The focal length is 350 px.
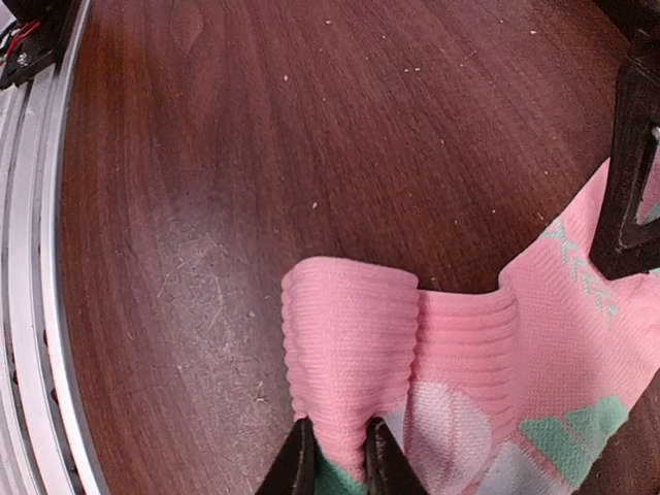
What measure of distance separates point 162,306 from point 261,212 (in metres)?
0.055

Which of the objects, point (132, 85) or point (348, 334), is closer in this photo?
point (348, 334)

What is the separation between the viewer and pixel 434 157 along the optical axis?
140mm

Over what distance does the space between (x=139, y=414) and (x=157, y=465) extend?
22 mm

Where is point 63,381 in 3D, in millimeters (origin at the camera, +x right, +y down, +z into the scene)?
(-123, 61, 117)

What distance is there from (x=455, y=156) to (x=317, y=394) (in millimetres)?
109

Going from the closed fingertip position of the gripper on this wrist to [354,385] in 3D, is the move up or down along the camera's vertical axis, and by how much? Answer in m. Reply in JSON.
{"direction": "up", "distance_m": 0.019}

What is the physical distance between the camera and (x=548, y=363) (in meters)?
0.108

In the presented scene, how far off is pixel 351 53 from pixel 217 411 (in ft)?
0.566

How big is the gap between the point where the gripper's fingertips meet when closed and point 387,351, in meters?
0.028

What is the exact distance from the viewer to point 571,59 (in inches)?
6.24

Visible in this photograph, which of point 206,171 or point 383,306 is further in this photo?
point 206,171

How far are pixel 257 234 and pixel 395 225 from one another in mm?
53

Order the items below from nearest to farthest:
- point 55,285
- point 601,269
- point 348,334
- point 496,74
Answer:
point 348,334, point 601,269, point 55,285, point 496,74

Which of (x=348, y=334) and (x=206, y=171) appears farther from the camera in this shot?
(x=206, y=171)

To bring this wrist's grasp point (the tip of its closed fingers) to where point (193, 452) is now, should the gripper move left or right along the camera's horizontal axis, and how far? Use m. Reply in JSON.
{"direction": "left", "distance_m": 0.056}

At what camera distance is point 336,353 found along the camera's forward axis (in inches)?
3.42

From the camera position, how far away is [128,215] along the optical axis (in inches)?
5.44

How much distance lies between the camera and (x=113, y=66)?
169 millimetres

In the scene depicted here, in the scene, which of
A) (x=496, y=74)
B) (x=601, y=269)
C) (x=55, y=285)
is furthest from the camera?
(x=496, y=74)

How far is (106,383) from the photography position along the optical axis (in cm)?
11.7

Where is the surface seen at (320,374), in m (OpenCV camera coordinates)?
(-0.004, 0.033, 0.085)

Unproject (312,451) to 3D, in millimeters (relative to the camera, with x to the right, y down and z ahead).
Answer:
(-6, 52, 78)

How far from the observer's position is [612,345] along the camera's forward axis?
0.105 meters

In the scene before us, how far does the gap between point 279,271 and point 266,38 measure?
12.8 centimetres

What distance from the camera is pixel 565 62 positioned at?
0.157 m

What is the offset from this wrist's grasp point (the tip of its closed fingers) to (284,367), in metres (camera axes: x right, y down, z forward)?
(-0.020, -0.011, 0.026)
